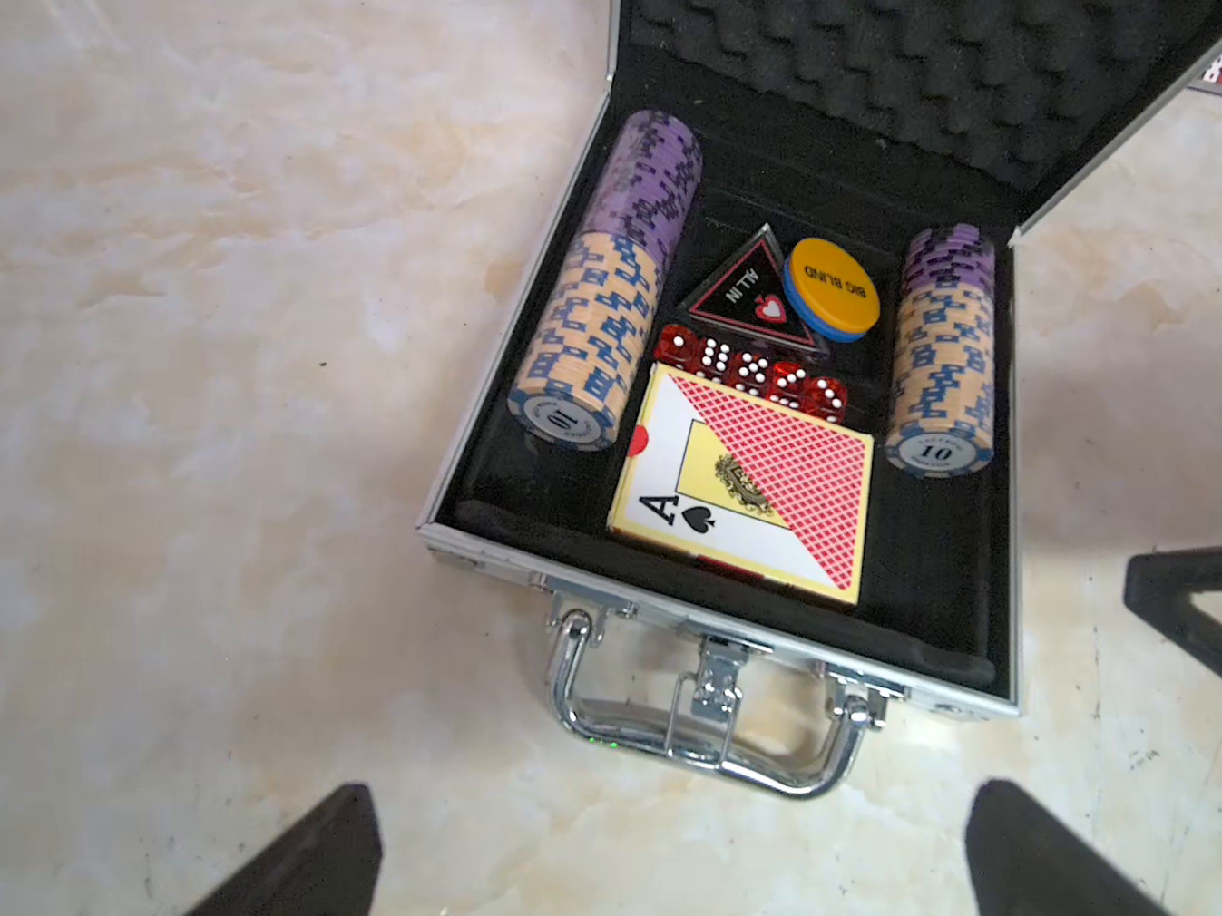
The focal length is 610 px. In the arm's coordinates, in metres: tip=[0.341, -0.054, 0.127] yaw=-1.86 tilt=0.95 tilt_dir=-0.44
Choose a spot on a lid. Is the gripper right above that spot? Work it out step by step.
Lid: pixel (998, 53)
Spot straight below the gripper: (593, 807)
Gap right in the picture ~ 0.134 m
Gap up in the picture ~ 0.240 m
Picture right, in the arm's axes = (cos(yaw), sin(yaw)) = (cos(-1.86), sin(-1.86)) = (-0.285, -0.958)
Picture up, in the arm's axes = (-sin(yaw), cos(yaw)) = (0.958, -0.285)
Move = gap right * picture right + gap up * picture up = 0.134 * (-0.285, -0.958) + 0.240 * (0.958, -0.285) = (0.192, -0.197) m
New position = tip + move = (0.341, -0.054) + (0.192, -0.197) = (0.533, -0.251) m
Length of the move = sqrt(0.192**2 + (-0.197)**2) = 0.275 m
Lined up (within 0.02 m)? 0.275 >= 0.02, so no
